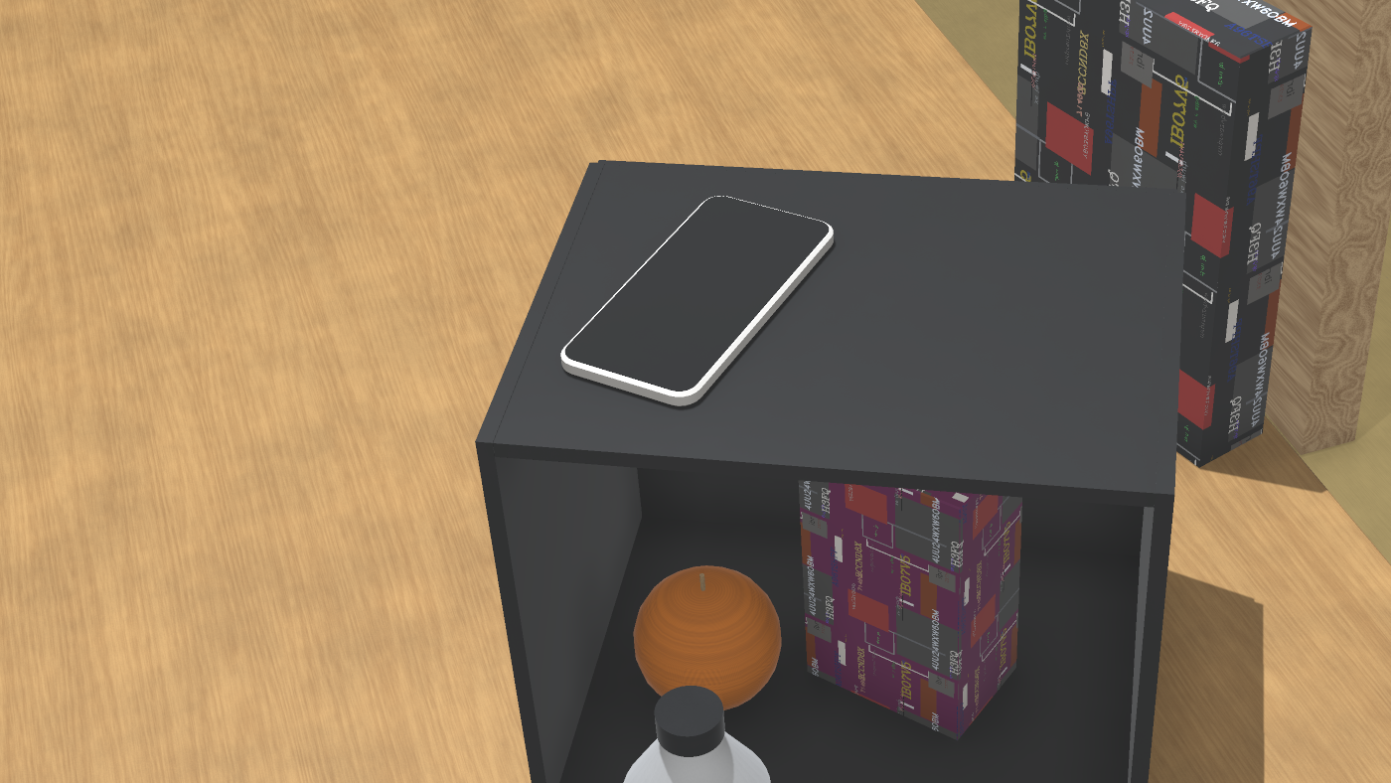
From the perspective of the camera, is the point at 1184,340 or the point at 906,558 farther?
the point at 1184,340

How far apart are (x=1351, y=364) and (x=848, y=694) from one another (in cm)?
166.2

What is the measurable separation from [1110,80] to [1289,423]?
5.271 feet

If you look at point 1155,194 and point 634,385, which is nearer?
point 634,385

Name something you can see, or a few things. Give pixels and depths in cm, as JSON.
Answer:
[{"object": "phone", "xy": [697, 300], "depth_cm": 104.2}]

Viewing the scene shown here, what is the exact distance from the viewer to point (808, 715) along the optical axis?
1.175 m

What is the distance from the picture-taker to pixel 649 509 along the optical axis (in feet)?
4.272

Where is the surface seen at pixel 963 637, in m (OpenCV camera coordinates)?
(0.134, 0.123, 1.112)

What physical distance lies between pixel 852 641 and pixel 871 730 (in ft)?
0.159

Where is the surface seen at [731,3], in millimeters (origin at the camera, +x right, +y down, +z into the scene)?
(29, -312, 1794)

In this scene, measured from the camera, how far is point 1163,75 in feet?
3.946

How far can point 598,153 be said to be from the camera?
5.354 feet

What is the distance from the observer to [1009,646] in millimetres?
1172

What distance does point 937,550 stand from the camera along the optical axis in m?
1.080

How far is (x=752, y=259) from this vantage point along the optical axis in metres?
1.065

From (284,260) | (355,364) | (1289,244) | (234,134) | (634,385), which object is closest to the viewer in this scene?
(634,385)

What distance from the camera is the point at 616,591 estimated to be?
49.31 inches

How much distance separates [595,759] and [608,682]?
2.18 inches
